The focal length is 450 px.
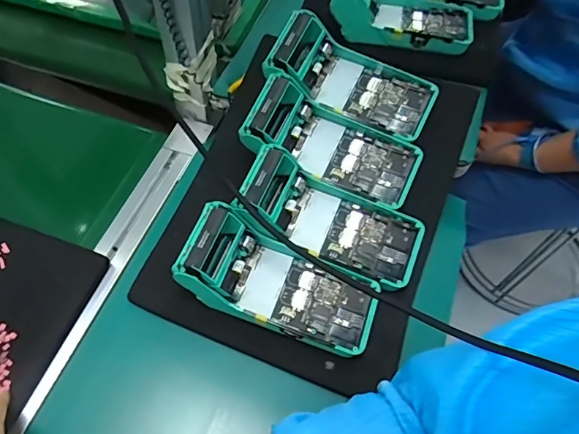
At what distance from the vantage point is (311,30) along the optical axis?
18.43 inches

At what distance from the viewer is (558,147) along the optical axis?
2.209 ft

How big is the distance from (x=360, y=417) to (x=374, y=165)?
24.8 centimetres

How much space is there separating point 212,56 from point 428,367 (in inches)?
14.85

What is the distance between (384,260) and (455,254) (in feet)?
0.390

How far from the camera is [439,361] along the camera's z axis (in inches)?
12.44

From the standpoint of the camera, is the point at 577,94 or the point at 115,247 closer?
the point at 115,247

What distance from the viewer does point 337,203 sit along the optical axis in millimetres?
457

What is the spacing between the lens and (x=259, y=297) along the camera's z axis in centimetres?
40.6

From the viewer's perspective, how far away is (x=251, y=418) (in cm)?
42.6

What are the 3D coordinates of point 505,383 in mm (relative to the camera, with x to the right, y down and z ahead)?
(124, 98, 275)

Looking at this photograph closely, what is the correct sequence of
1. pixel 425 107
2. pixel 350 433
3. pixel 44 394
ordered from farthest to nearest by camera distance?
pixel 425 107, pixel 44 394, pixel 350 433

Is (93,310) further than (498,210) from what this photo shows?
No

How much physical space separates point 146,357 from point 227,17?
1.295 ft

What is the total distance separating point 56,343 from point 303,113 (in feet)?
1.050

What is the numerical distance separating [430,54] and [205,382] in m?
0.449

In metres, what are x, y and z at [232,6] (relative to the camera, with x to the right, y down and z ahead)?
(-0.068, -0.245, 0.522)

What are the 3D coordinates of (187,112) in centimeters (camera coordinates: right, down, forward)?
(-12.5, -12.7, 53.4)

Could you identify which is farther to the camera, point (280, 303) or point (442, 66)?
point (442, 66)

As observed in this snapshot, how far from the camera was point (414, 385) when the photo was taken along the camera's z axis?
1.052 feet

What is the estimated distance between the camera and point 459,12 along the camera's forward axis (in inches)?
22.30

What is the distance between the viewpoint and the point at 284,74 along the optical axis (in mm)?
443

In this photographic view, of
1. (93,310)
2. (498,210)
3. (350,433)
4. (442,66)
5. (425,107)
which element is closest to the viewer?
(350,433)
